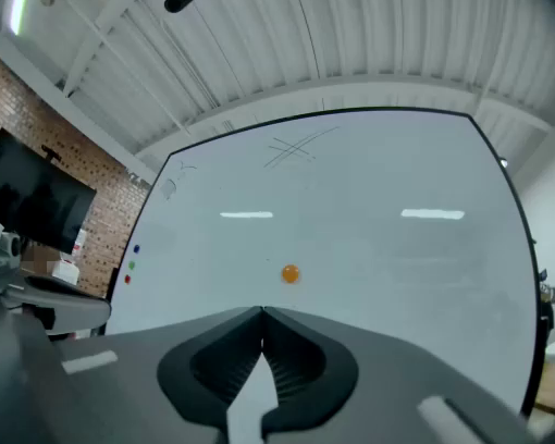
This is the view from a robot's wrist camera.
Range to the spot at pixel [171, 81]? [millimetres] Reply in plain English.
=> In this image, the depth of the spot at pixel [171, 81] is roughly 1322 millimetres.
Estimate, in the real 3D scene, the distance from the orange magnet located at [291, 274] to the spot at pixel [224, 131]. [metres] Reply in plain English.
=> The distance separating the orange magnet located at [291, 274] and the spot at pixel [224, 131] is roughly 2.301 metres.
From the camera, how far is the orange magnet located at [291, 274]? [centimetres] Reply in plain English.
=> Measured from the camera, the orange magnet located at [291, 274] is 28.6 centimetres away.
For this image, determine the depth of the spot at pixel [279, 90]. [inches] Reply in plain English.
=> The spot at pixel [279, 90] lies at roughly 56.8 inches from the camera.
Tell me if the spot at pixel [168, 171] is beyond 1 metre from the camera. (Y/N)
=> N
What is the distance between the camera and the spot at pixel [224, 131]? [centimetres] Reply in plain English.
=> From the lens, the spot at pixel [224, 131] is about 200.7 centimetres away.
